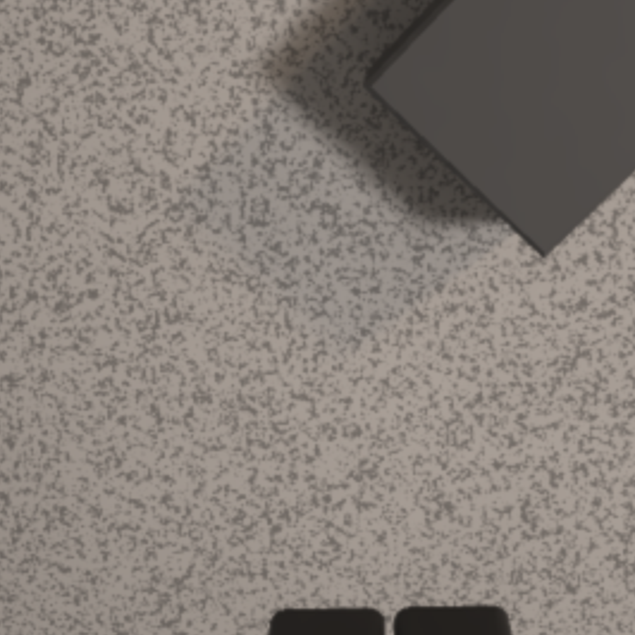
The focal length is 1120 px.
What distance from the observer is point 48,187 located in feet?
0.921

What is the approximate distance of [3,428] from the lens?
304 mm

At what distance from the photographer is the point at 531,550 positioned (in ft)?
0.995

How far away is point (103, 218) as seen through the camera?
0.926ft

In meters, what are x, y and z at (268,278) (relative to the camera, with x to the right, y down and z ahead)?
(-0.012, -0.010, 0.284)

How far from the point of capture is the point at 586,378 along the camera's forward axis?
0.286 m

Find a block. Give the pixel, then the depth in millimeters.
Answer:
(612, 8), 223 millimeters

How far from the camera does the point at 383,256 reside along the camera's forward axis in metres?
0.280

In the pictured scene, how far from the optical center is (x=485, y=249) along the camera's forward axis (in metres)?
0.277

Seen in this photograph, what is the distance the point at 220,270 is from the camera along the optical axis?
11.19 inches
